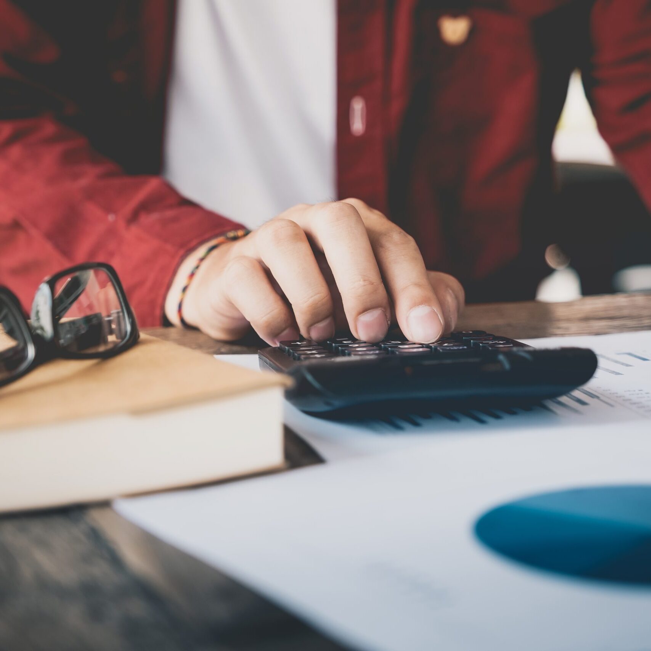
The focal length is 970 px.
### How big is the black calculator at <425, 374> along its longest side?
Around 11.9 cm long.

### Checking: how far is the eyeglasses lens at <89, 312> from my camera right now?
The camera is 38.4 cm from the eyeglasses lens at <89, 312>.

